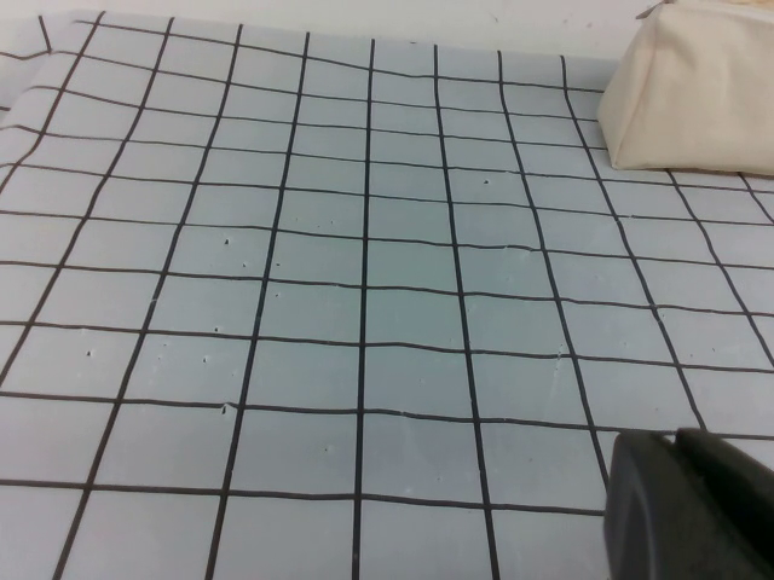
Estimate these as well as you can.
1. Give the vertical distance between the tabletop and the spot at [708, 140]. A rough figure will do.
It's 0.03 meters up.
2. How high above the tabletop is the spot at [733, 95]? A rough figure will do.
It's 0.07 meters up.
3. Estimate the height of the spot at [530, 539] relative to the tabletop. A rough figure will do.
Its height is 0.00 meters.
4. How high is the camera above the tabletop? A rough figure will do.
It's 0.30 meters up.
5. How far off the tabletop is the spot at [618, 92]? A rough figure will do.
It's 0.05 meters up.
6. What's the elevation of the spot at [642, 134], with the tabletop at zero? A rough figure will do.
Its height is 0.03 meters.
